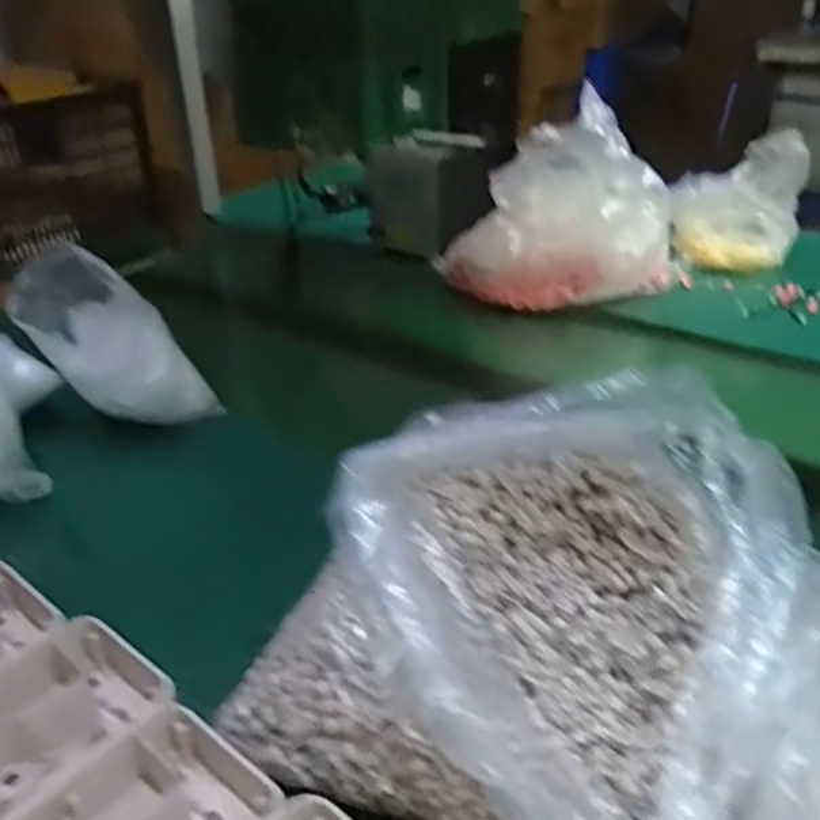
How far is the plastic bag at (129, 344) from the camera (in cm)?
70.0
